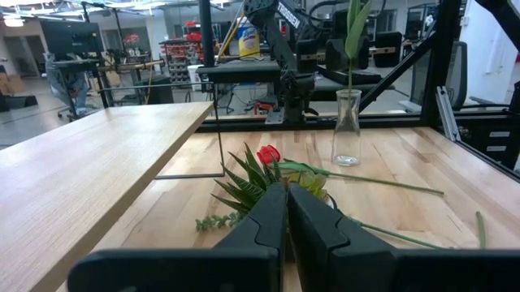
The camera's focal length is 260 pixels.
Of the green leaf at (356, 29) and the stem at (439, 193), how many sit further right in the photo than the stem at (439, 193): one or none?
none
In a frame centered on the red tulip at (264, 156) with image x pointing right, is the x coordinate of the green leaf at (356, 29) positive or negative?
positive
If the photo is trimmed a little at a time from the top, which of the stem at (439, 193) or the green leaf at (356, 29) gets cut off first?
the green leaf
